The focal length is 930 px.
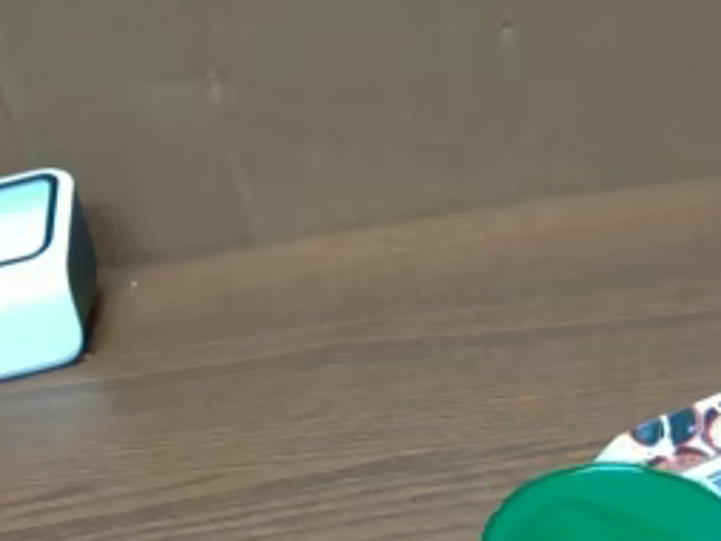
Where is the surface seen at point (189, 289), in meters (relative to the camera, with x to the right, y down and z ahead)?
(-0.113, 0.012, 0.599)

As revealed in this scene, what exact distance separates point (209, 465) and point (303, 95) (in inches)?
10.62

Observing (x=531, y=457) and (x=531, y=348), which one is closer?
(x=531, y=457)

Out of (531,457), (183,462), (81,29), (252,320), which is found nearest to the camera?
(531,457)

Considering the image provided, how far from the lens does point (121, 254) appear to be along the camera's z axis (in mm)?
666

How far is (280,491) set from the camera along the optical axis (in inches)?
15.70

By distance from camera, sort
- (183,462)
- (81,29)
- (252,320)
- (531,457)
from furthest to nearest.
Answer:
(81,29) > (252,320) > (183,462) > (531,457)

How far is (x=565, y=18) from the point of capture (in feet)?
1.84

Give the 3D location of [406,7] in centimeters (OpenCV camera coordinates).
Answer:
(2.7, -16.1, 56.7)

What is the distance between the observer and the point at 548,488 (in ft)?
0.81

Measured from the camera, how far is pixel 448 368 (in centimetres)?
45.8

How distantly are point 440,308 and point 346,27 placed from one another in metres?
0.19

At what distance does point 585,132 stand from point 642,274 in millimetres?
125

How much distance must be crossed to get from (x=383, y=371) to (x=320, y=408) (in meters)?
0.04

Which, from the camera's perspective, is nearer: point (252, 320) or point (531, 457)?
point (531, 457)

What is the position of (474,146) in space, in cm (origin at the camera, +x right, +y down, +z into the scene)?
(7.2, -8.0, 60.2)

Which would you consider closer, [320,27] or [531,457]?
[531,457]

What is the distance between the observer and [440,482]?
15.15 inches

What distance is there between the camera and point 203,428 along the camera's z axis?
0.45 meters

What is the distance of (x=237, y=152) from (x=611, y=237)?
24.7 cm

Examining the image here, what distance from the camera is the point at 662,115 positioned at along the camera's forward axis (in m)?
0.58

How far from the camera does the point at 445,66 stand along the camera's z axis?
0.58 m

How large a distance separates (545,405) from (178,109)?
328 mm
